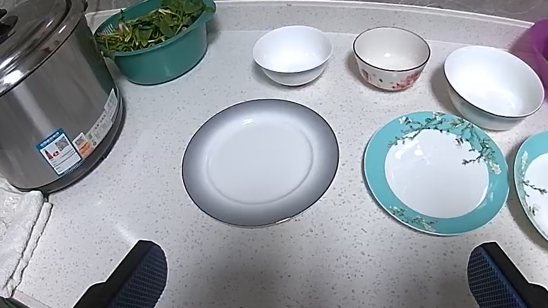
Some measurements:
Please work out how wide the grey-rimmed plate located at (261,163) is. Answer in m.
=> Around 0.195 m.
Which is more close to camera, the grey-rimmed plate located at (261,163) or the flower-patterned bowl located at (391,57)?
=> The grey-rimmed plate.
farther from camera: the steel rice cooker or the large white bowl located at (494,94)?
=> The large white bowl.
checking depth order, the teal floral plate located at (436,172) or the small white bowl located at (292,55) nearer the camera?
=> The teal floral plate.
